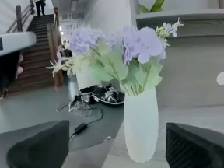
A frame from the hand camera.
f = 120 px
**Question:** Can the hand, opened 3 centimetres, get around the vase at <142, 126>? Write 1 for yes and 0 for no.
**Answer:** 0

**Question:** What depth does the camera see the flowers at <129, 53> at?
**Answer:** Estimated at 16.8 centimetres.

